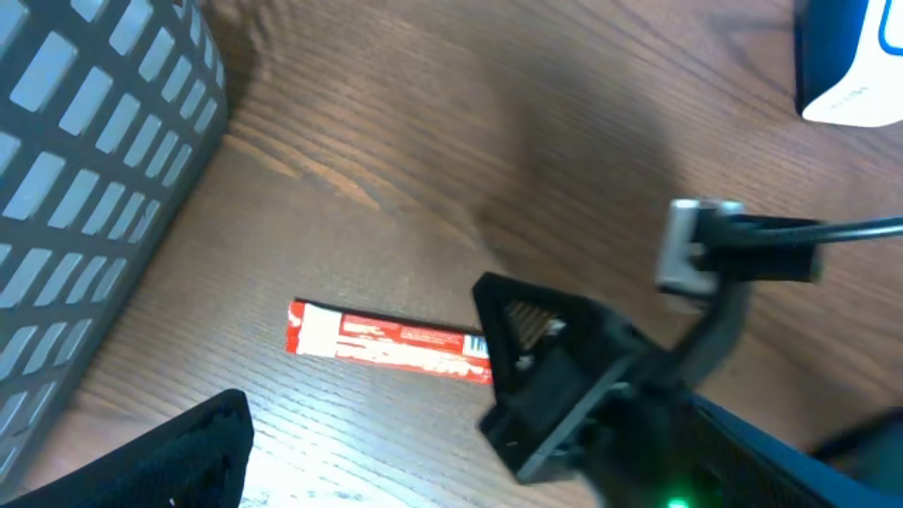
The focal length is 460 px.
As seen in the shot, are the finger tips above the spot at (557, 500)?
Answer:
Yes.
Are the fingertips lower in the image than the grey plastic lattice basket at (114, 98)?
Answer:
Yes.
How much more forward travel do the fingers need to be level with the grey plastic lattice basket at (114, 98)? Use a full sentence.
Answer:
The forward offset of the grey plastic lattice basket from the gripper's fingertips along the tool axis is 0.133 metres.
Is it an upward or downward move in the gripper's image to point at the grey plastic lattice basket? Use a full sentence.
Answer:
To line up on the grey plastic lattice basket, the camera view shows the gripper should go up.
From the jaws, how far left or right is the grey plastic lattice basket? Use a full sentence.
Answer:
In the left-right direction, the grey plastic lattice basket is displaced from the claw by 0.146 metres to the left.
